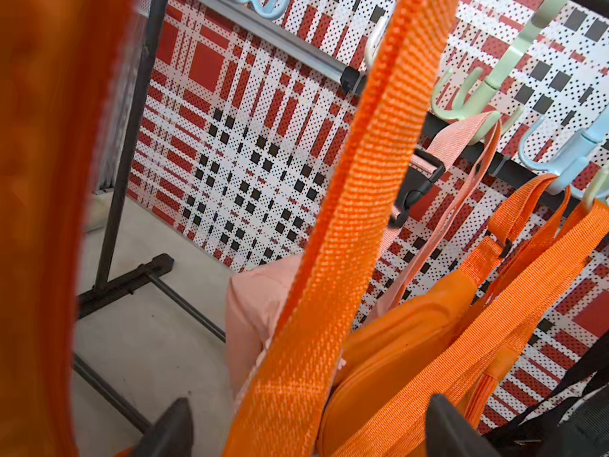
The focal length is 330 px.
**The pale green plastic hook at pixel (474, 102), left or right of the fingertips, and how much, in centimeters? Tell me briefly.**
Roughly 15.4 centimetres right.

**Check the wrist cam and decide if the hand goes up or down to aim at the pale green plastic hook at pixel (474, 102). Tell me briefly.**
Up, toward the pale green plastic hook at pixel (474, 102).

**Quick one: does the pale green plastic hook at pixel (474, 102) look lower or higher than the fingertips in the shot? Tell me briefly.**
The pale green plastic hook at pixel (474, 102) is higher in the shot.

